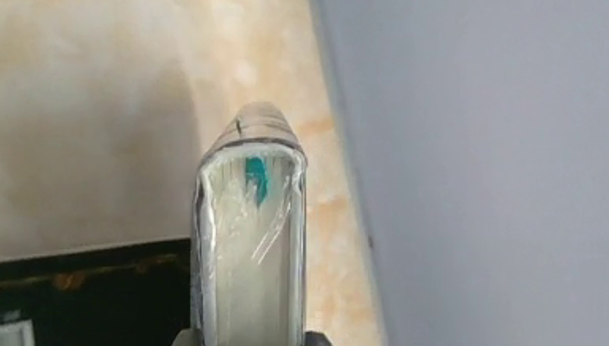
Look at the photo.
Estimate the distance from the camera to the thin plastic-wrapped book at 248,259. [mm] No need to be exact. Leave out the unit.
127
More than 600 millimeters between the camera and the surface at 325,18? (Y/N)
N.
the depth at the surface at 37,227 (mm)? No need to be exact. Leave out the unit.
291
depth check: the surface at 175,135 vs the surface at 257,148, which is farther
surface at 175,135
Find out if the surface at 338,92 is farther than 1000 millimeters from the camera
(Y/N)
N.
